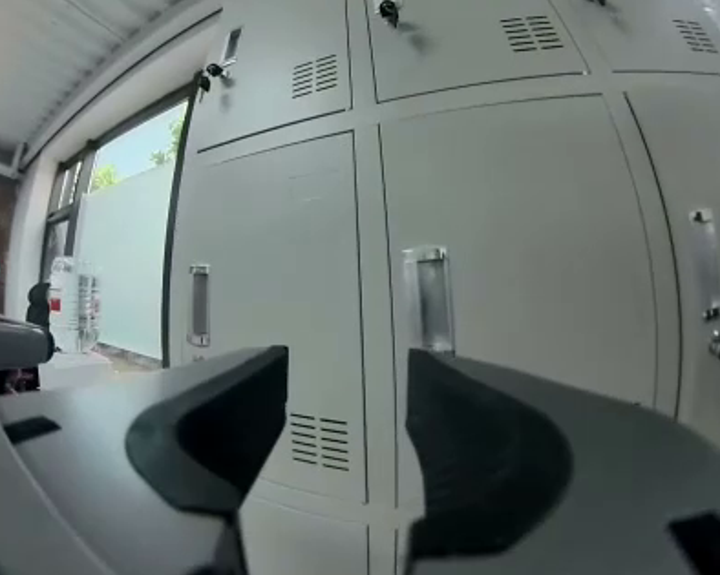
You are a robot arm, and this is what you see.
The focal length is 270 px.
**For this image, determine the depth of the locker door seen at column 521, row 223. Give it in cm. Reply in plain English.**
23.4 centimetres, roughly.

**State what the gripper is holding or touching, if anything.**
Nothing, it's empty

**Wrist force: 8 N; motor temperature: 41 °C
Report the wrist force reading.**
8 N

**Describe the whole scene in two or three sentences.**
An open gripper with dark fingertips faces a bank of pale grey metal lockers with recessed handles, vent slots and keys in some of the locks. To the left is a window with a pale covering over much of it and some greenery visible above. Clear plastic bottles stand near the window.

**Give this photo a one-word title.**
Lockers

